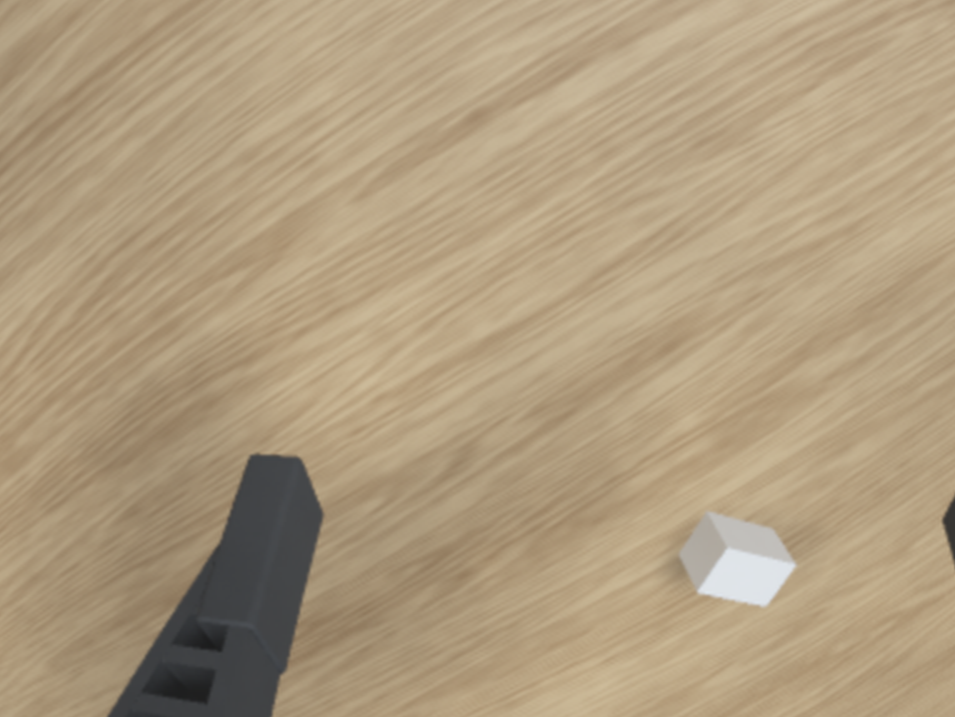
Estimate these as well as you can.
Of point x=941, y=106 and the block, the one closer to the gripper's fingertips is the block.
